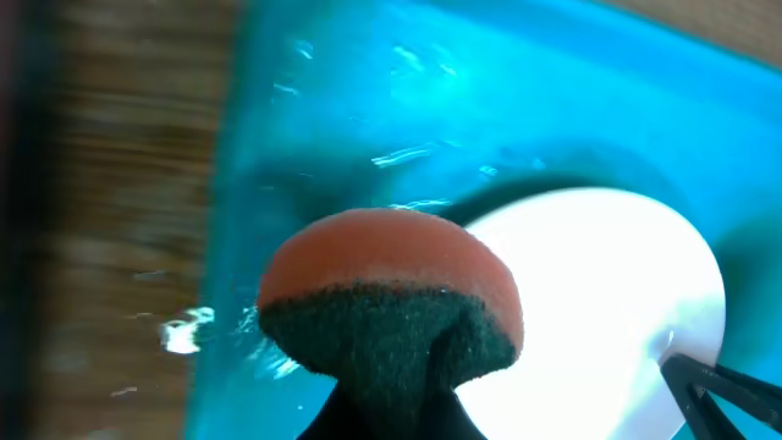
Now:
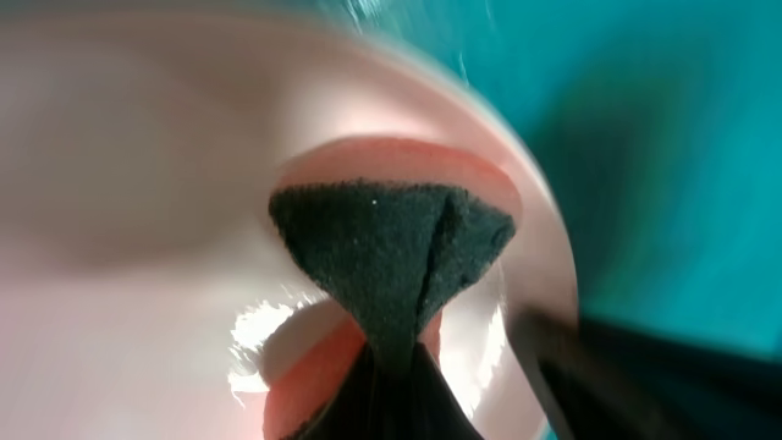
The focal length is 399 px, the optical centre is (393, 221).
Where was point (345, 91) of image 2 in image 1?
[662, 202]
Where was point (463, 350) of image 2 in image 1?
[645, 351]
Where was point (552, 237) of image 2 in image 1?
[717, 302]
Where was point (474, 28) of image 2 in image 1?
[718, 190]
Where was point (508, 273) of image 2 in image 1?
[686, 314]
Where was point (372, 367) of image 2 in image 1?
on the gripper
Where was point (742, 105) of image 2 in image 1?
out of view
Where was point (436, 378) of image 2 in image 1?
on the gripper
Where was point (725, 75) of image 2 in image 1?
out of view
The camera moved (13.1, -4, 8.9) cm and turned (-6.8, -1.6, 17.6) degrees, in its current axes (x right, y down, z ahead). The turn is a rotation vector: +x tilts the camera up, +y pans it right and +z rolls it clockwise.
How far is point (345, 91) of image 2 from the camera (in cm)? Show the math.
In image 1: (662, 202)
Lens distortion: small
Without the rotation = (662, 202) rotated by (6.8, 1.6, -17.6) degrees = (659, 67)
Disparity in x = 659 - 345 = 314 px
Pixels from centre = 659 - 393 = 266 px
Depth = (focal length · move right - pixels from centre · move ahead) / disparity = (399 · 13.1 - 266 · 8.9) / 314 = (5226.9 - 2367.4) / 314 = 2859.5 / 314 = 9.1 cm
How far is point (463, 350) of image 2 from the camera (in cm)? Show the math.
In image 1: (645, 351)
Lens distortion: small
Without the rotation = (645, 351) rotated by (6.8, 1.6, -17.6) degrees = (676, 220)
Disparity in x = 676 - 463 = 213 px
Pixels from centre = 676 - 393 = 283 px
Depth = (focal length · move right - pixels from centre · move ahead) / disparity = (399 · 13.1 - 283 · 8.9) / 213 = (5226.9 - 2518.7) / 213 = 2708.2 / 213 = 12.7 cm
